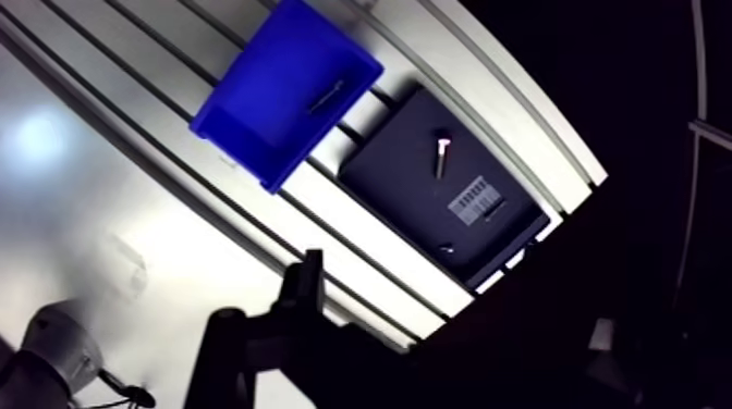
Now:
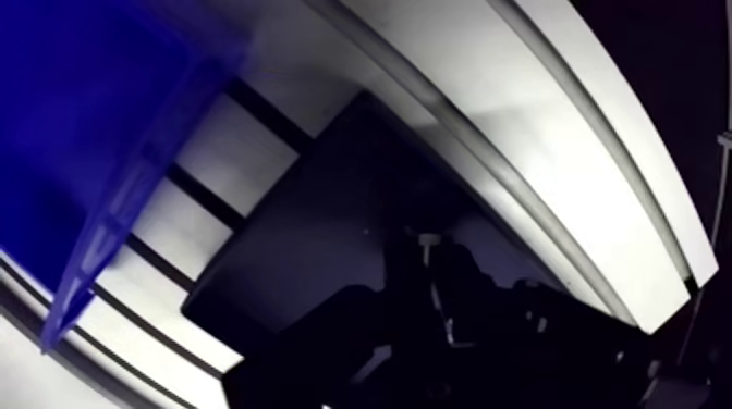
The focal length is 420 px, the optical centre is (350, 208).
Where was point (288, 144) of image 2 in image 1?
[386, 105]
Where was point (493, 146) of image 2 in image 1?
[471, 107]
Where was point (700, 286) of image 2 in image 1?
[598, 186]
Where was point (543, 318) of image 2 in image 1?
on the gripper
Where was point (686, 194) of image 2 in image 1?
[574, 130]
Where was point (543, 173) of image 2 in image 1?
[493, 118]
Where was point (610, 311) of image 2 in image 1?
[541, 194]
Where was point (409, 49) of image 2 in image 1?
[436, 67]
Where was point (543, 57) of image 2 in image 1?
[491, 69]
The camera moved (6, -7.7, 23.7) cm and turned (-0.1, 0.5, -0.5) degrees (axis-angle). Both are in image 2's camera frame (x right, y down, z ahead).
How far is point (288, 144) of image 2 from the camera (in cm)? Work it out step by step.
Same point in image 1: (386, 105)
Lens distortion: small
Corrected for the turn = (386, 105) rotated by (0.1, -0.5, 0.5) degrees = (383, 105)
Shift in x = 383 - 288 = 95 px
Pixels from centre = 383 - 350 = 33 px
Depth = (focal length · move right - pixels from centre · move ahead) / shift = (420 · 6 - 33 · 23.7) / 95 = (2520 - 782.1) / 95 = 1737.9 / 95 = 18.3 cm
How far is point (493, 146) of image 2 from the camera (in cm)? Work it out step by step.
Same point in image 1: (471, 107)
Lens distortion: too large to triangulate
Depth by eye ≈ 17.3 cm
